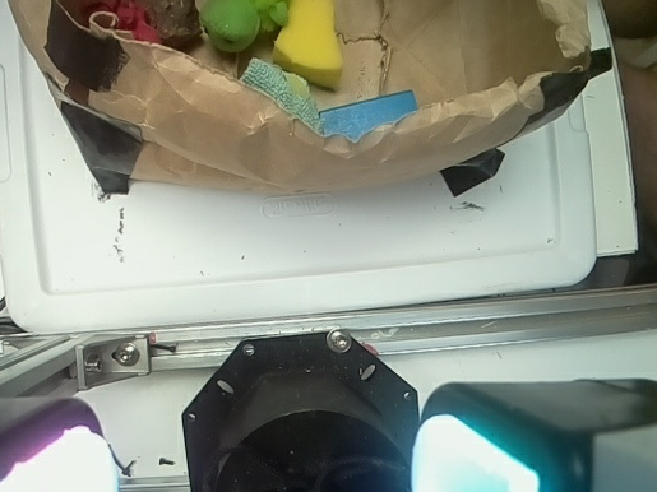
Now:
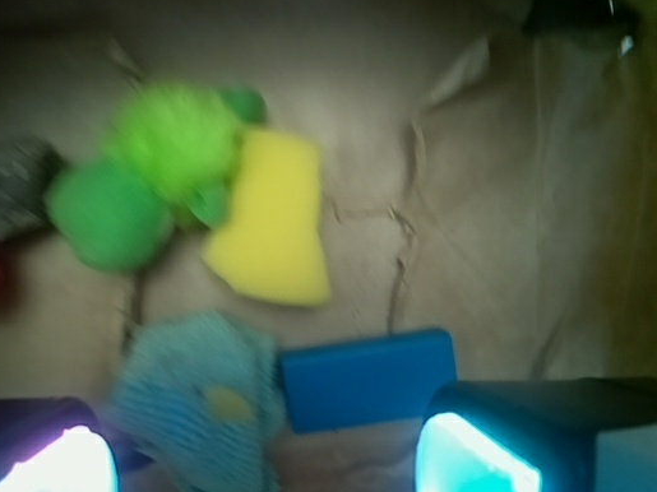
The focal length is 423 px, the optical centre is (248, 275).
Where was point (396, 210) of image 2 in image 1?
[377, 35]
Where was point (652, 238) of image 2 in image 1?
[518, 26]
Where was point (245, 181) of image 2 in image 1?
[295, 3]
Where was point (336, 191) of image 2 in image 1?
[342, 26]
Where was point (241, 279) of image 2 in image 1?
[295, 55]
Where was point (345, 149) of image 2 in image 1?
[346, 4]
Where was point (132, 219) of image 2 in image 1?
[243, 14]
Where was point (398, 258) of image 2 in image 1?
[381, 61]
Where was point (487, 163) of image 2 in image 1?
[426, 6]
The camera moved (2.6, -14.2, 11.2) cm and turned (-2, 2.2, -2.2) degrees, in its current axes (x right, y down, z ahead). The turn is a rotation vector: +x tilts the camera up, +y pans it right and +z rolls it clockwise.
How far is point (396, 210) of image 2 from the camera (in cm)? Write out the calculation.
Same point in image 1: (377, 35)
Lens distortion: too large to triangulate
Estimated depth ≈ 15.6 cm
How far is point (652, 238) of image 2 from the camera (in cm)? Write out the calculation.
Same point in image 1: (518, 26)
Lens distortion: too large to triangulate
Estimated depth ≈ 12.7 cm
